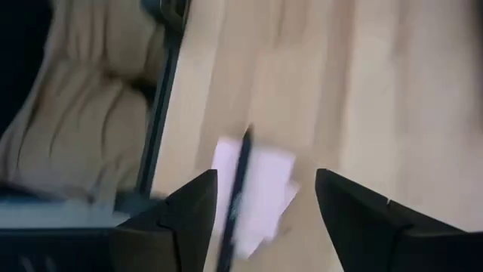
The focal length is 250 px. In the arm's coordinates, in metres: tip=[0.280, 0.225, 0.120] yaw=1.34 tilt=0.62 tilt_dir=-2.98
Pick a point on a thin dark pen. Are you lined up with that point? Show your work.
Thin dark pen: at (225, 257)
Where the gripper would land if lowered straight down: (290, 183)
Error right in the image ≈ -0.065 m
Error up in the image ≈ -0.070 m
Image right, in the arm's axes = (cos(yaw), sin(yaw)) = (cos(1.34), sin(1.34)) = (0.229, 0.973)
Image up, in the arm's axes = (-sin(yaw), cos(yaw)) = (-0.973, 0.229)
Move = error right × image right + error up × image up = -0.065 × (0.229, 0.973) + (-0.070) × (-0.973, 0.229) = (0.053, -0.079) m
Goal = tip + move = (0.280, 0.225) + (0.053, -0.079) = (0.333, 0.146) m
Length of the move = √(0.053² + (-0.079)²) = 0.095 m
Lined up (within 0.02 m)? 0.095 ≥ 0.02, so no
